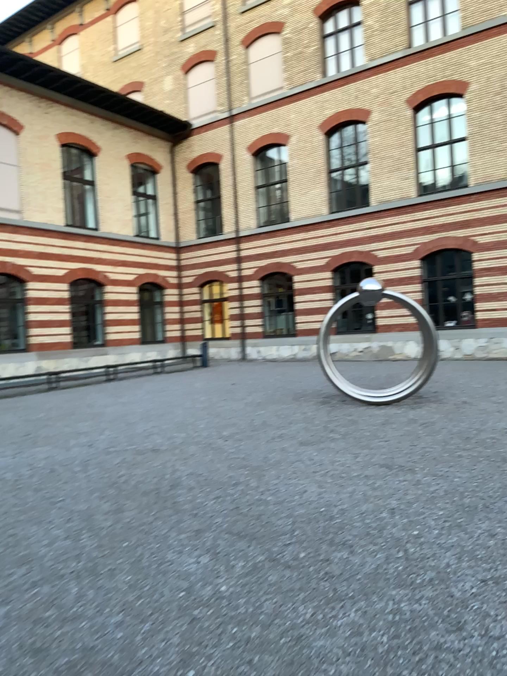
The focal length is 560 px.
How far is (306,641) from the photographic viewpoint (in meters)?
2.68

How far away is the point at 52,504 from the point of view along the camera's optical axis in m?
4.89

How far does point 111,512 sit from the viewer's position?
15.1 ft

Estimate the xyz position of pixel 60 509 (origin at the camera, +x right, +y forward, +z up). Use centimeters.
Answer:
(-161, 475, -151)

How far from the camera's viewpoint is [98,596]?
10.5 feet

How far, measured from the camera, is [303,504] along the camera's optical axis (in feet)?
15.0

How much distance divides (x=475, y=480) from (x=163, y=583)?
2.81 metres

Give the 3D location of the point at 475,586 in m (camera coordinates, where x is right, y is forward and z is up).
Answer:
(1.22, 3.07, -1.39)

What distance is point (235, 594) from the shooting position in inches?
125

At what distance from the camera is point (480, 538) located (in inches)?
144

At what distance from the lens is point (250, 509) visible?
4535 millimetres

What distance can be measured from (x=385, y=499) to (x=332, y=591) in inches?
61.5

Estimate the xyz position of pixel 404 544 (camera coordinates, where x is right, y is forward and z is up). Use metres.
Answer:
(0.99, 3.69, -1.40)

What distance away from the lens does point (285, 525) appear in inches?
164
